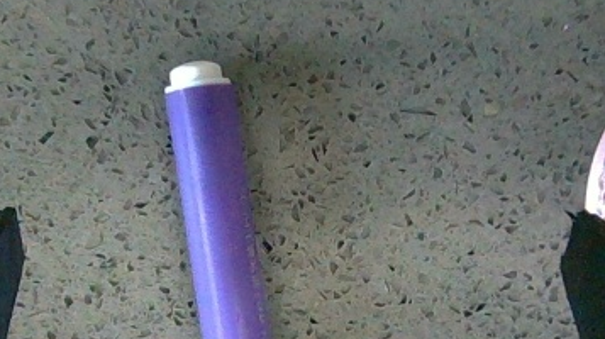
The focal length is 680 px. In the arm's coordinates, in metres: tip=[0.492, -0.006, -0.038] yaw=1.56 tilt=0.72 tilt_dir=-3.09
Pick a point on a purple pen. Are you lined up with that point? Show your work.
Purple pen: at (202, 104)
Where the gripper would land if lowered straight down: (273, 235)
Offset right in the picture: about -0.017 m
Offset up in the picture: about 0.029 m
Picture right, in the arm's axes = (cos(yaw), sin(yaw)) = (cos(1.56), sin(1.56)) = (0.011, 1.000)
Picture up, in the arm's axes = (-sin(yaw), cos(yaw)) = (-1.000, 0.011)
Move = offset right * picture right + offset up * picture up = -0.017 * (0.011, 1.000) + 0.029 * (-1.000, 0.011) = (-0.029, -0.017) m
New position = tip + move = (0.492, -0.006) + (-0.029, -0.017) = (0.463, -0.023) m
Length of the move = sqrt((-0.029)^2 + (-0.017)^2) = 0.034 m
Lined up (within 0.02 m)? 0.034 >= 0.02, so no
